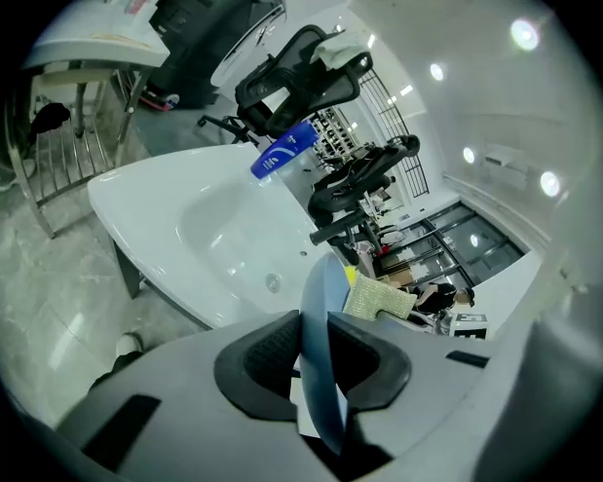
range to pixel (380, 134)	423.5 cm.
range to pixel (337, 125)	440.8 cm.
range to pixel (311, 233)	46.8 cm.
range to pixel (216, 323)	15.3 cm.
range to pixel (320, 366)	8.0 cm.
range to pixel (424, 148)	402.2 cm.
